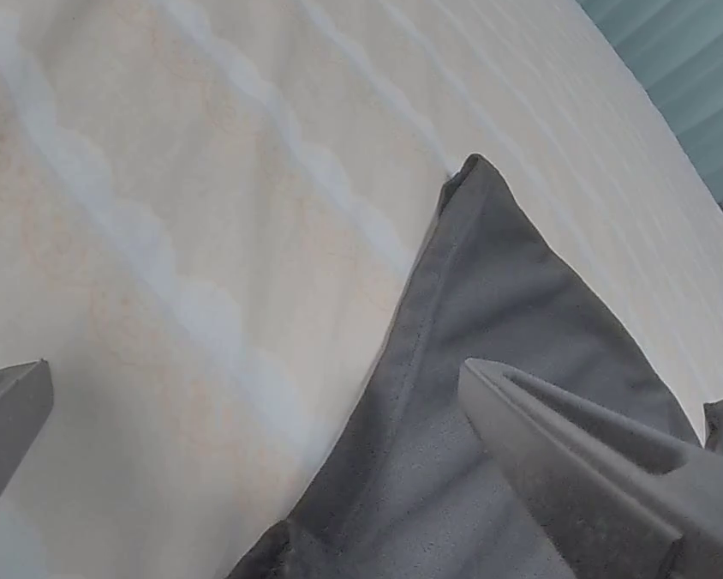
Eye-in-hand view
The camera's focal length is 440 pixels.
Estimate how far from the lens the spot at pixel <451, 207> is. Answer in mm. About 202 millimeters.
distance from camera to the spot at pixel <61, 341> in mm? About 96 millimeters.
In this picture, how far from the camera is the spot at pixel <413, 387> in mm? About 160 millimeters.
Camera-to-spot at pixel <492, 304> range in mm? About 209 millimeters.
What's the distance between the spot at pixel <12, 455> and the spot at pixel <451, 207> in mm? About 182 millimeters.
What depth would a depth sensor at the camera report for the spot at pixel <12, 455> in mm? About 73 millimeters.
